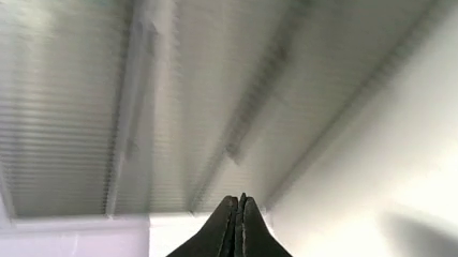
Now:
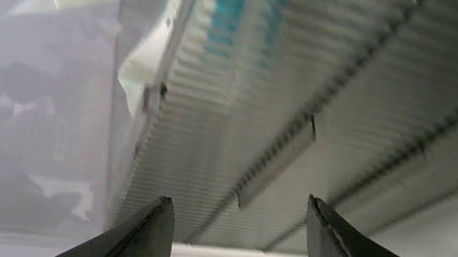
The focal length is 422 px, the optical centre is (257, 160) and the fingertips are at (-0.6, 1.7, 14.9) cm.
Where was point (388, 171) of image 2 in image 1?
[265, 88]
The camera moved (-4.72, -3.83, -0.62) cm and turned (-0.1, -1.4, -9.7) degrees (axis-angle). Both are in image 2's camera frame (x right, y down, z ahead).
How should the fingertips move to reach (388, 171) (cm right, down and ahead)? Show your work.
In image 1: (265, 88)
Lens distortion: small
With the camera's turn undone = (265, 88) rotated by (0.1, 1.4, 9.7) degrees = (287, 90)
Parallax in x = 287 − 388 = -101 px
Pixels from centre = 287 − 257 = 30 px
Depth = (focal length × move right − pixels from centre × move ahead) ÷ parallax = (422 × (-4.72) − 30 × (-0.62)) ÷ (-101) = (-1991.84 − (-18.6)) ÷ (-101) = -1973.24 ÷ (-101) = 19.5 cm
Right of the camera = (x − centre x) × depth ÷ focal length = (388 − 257) × 19.5 ÷ 422 = 6.1 cm
Down from the camera = (y − centre y) × depth ÷ focal length = (171 − 160) × 19.5 ÷ 422 = 0.5 cm
From the fingertips = (right, down, depth) − fingertips = (6.1, 0.5, 19.5) − (-0.6, 1.7, 14.9) = (6.7, -1.2, 4.6) cm
Between the fingers? no
